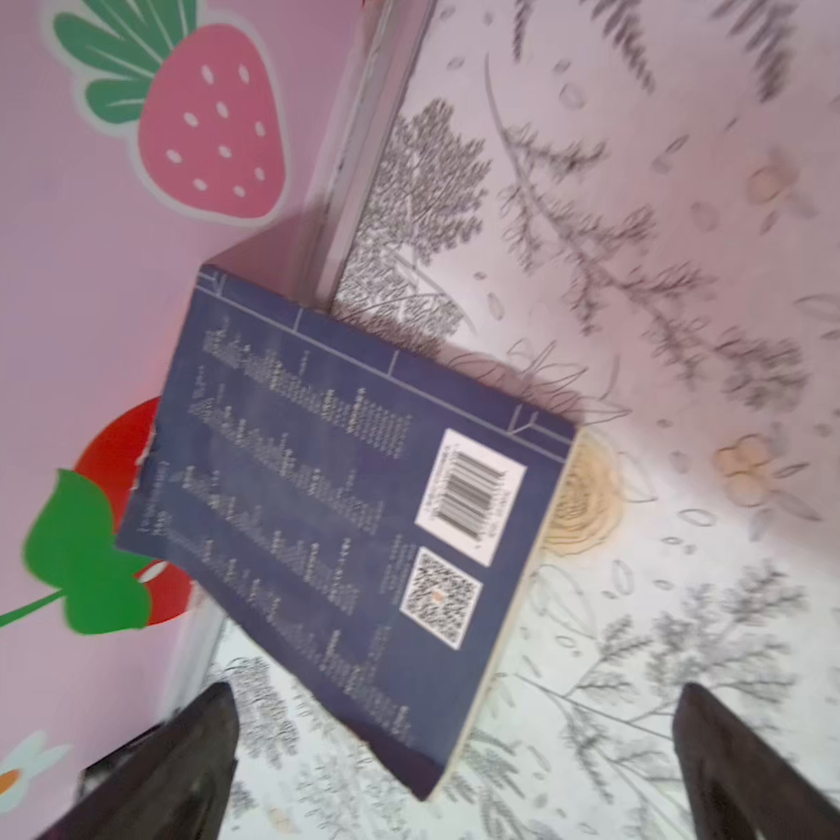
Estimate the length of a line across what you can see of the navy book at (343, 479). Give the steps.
True span ≈ 13.3 cm
Edges: (269, 653), (399, 349)
Span in pixels = √((399 - 269)² + (653 - 349)²) = 331 px
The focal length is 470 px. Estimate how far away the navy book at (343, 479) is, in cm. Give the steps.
Distance = focal length · true span / span in pixels = 470 · 13.3 / 331 = 18.9 cm
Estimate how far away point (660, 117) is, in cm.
12.4
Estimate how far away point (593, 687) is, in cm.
14.8
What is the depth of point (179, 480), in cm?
22.1
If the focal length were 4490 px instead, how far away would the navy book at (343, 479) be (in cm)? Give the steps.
Distance = focal length · true span / span in pixels = 4490 · 13.3 / 331 = 180.4 cm
